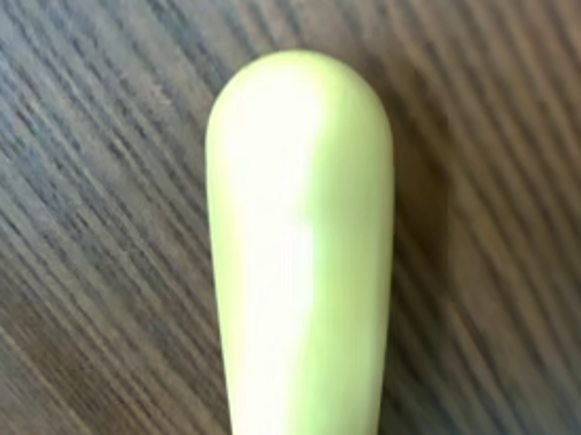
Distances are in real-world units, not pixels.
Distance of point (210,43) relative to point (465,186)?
around 1.4 inches
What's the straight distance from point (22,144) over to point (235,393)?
around 1.7 inches
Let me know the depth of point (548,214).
around 3.4 inches
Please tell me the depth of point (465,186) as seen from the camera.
around 3.4 inches
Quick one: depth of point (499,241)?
around 3.5 inches
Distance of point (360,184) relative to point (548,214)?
around 1.1 inches
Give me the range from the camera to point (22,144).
around 3.6 inches
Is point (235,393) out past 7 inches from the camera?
no
